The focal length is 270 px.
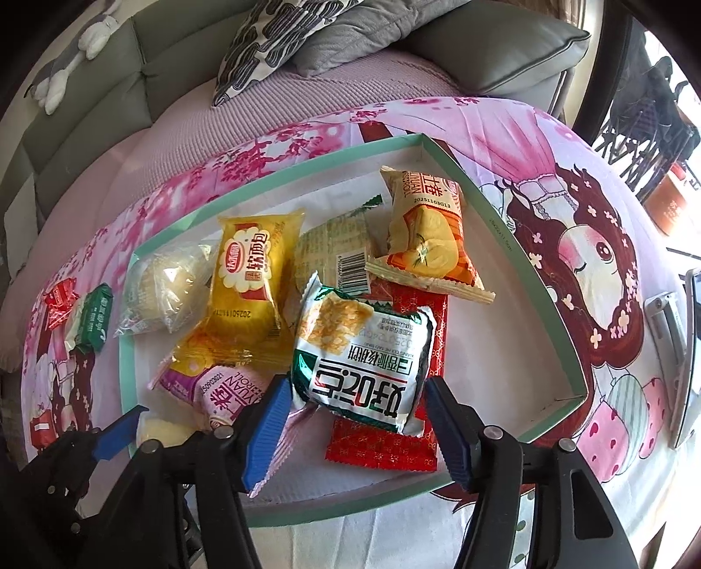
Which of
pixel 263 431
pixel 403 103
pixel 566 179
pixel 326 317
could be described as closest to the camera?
pixel 263 431

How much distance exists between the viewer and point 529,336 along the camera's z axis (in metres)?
0.146

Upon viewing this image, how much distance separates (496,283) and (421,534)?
16.8 centimetres

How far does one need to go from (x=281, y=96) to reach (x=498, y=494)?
46.8 cm

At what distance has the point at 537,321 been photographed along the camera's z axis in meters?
0.142

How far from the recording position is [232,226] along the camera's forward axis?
0.147m

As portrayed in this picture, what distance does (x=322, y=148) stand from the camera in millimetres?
236

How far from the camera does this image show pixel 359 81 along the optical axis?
297 millimetres

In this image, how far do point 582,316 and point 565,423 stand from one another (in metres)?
0.078

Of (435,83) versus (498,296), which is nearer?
(498,296)

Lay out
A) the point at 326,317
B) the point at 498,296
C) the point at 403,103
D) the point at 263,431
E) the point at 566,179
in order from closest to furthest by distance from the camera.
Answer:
the point at 263,431 < the point at 326,317 < the point at 498,296 < the point at 566,179 < the point at 403,103

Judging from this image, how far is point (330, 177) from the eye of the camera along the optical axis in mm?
209

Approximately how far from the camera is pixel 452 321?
0.520 ft

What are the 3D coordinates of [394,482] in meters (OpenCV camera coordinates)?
(0.021, 0.095, 0.125)

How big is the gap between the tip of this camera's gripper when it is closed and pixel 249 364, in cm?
6.1

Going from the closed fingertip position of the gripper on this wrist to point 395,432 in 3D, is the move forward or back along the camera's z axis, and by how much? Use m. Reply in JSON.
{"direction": "back", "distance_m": 0.019}

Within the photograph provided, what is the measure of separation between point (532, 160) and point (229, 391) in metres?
0.329

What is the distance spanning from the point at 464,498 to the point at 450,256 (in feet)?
0.450

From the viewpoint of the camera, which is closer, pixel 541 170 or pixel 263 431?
pixel 263 431

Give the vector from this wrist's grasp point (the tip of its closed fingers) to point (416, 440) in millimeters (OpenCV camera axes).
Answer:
(31, 34, 1)

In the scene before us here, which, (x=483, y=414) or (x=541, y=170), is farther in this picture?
(x=541, y=170)

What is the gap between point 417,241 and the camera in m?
0.128

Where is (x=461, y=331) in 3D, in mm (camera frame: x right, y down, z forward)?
(65, 14, 156)

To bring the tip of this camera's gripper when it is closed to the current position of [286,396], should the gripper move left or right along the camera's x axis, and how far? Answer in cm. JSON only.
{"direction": "left", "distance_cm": 3.0}

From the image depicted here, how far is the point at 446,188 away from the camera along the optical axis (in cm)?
14.6

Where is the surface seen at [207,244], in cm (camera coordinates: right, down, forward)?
(-11.4, -5.0, 18.2)

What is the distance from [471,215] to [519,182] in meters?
0.086
